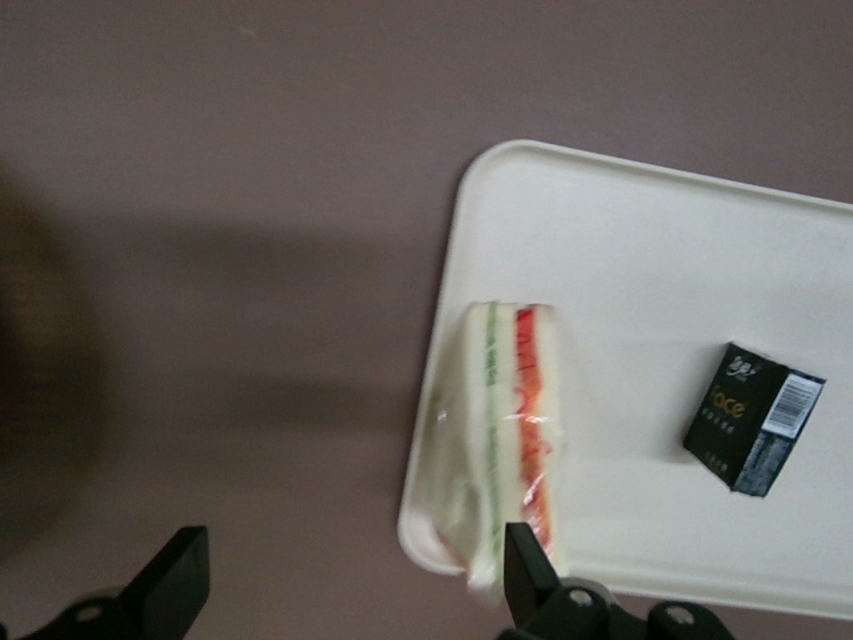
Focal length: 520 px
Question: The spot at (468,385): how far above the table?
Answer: 4.3 cm

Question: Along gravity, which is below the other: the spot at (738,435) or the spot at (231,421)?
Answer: the spot at (231,421)

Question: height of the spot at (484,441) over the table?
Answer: 6.7 cm

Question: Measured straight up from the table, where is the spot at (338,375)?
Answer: 0.0 cm

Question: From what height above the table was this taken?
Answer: 30.0 cm

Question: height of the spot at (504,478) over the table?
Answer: 8.1 cm

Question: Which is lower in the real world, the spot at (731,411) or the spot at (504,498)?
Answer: the spot at (731,411)

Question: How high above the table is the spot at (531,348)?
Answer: 3.6 cm

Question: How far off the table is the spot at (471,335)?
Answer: 2.2 cm

